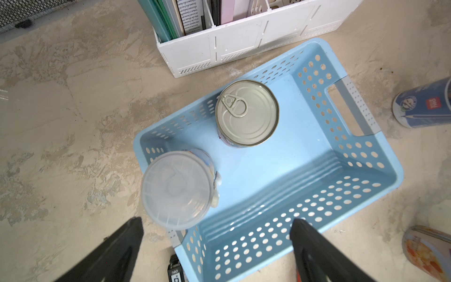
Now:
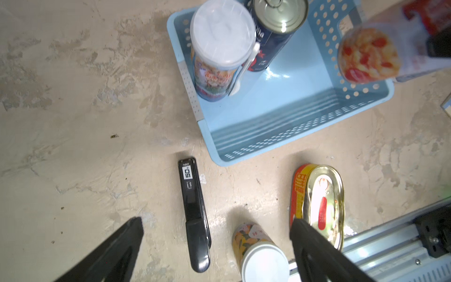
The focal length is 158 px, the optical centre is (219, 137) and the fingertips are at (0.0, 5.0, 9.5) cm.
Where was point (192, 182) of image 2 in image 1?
out of view
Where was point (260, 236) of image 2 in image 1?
out of view
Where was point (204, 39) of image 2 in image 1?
[157, 203]
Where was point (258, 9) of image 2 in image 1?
[223, 122]
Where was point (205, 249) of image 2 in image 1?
out of view
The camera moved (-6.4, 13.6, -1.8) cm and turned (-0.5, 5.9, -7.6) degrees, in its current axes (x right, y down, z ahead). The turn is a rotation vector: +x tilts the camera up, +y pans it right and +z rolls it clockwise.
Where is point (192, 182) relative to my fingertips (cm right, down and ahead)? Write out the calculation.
In image 1: out of view, so can't triangulate
Depth ~ 24.1 cm
Right of the camera ~ -4.1 cm
Down from the camera ~ 6.5 cm
Offset = (right, down, depth) - fingertips = (-4.1, 6.5, 24.1) - (0.0, 5.0, 9.5) = (-4.1, 1.5, 14.6) cm
Is that point where the fingertips would close? no
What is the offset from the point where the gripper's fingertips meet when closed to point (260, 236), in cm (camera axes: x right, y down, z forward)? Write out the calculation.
In image 1: out of view, so can't triangulate
Depth ~ 23.6 cm
Right of the camera ~ 6.3 cm
Down from the camera ~ 14.0 cm
Offset = (right, down, depth) - fingertips = (6.3, 14.0, 23.6) - (0.0, 5.0, 9.5) = (6.3, 9.0, 14.1) cm
Is that point where the fingertips would close? no
